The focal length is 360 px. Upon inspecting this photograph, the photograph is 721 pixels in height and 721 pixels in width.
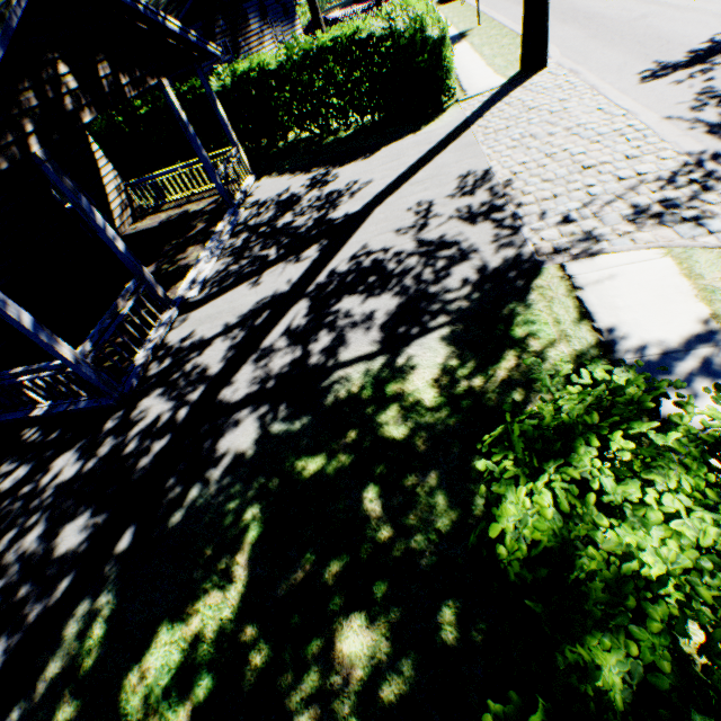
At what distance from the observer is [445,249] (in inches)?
280

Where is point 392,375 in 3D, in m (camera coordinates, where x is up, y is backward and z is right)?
(-0.23, -5.38, 0.48)

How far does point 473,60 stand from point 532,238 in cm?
1385

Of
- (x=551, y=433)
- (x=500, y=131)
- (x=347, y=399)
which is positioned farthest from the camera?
(x=500, y=131)

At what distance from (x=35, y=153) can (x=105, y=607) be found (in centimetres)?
690

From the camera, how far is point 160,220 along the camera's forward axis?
13.2 metres

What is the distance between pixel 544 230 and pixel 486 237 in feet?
3.32

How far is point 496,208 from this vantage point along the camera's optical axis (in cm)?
753

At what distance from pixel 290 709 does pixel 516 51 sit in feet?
66.4

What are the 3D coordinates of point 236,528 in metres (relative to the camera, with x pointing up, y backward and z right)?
(-2.10, -4.48, -1.55)

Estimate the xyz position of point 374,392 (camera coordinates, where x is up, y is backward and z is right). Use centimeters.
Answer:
(-47, -527, 21)

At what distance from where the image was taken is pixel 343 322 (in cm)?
652

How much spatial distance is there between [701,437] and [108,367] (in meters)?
9.07

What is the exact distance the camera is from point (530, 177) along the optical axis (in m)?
7.92

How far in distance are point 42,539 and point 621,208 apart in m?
10.6

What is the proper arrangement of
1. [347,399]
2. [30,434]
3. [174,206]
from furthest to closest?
[174,206] > [30,434] > [347,399]

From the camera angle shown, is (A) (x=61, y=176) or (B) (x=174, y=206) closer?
(A) (x=61, y=176)

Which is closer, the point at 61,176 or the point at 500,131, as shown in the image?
the point at 61,176

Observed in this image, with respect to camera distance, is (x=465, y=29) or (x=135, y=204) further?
(x=465, y=29)

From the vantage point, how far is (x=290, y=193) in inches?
454

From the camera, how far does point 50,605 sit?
14.8 ft

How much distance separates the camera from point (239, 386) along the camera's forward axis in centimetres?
618

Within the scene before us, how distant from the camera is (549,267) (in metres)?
5.82
